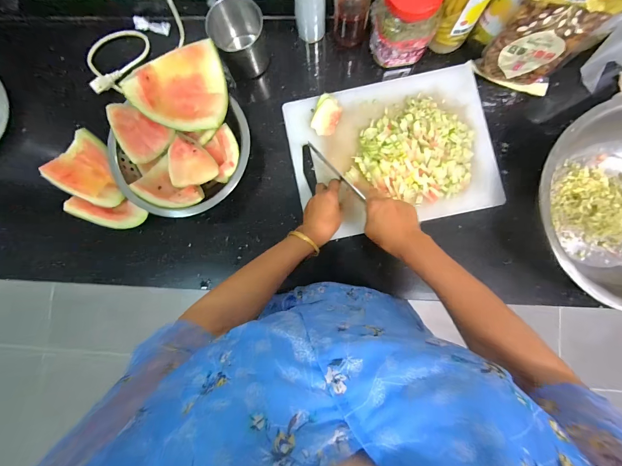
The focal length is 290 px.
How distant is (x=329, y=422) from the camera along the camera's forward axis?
0.167 meters

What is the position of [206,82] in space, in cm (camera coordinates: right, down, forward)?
(-18.8, -27.1, 51.7)

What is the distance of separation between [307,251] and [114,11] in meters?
0.733

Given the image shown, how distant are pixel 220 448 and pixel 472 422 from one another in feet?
0.442

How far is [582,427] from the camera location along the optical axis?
0.726 feet

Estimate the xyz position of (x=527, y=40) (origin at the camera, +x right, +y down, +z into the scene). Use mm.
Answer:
(373, -331, 498)

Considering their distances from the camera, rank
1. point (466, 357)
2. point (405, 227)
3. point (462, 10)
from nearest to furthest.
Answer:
point (466, 357) < point (405, 227) < point (462, 10)

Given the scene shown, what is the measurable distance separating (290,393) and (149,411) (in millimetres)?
91

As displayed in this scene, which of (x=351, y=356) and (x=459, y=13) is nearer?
(x=351, y=356)

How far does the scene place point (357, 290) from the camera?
44.4 cm

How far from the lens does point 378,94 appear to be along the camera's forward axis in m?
0.601

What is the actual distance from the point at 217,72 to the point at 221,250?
13.06 inches

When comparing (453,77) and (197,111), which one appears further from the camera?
(453,77)

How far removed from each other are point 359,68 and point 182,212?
0.524 meters

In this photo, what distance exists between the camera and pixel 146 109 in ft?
1.663

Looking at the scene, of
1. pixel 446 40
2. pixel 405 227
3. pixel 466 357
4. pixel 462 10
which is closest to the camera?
pixel 466 357

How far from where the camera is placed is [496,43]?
52.6cm

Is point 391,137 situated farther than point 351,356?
Yes

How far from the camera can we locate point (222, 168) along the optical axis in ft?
1.801

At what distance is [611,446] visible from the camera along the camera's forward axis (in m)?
0.207

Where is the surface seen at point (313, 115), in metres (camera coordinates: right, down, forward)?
(0.006, -0.236, 0.577)

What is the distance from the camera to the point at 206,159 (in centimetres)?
57.4

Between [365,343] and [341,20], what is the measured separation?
0.602 meters
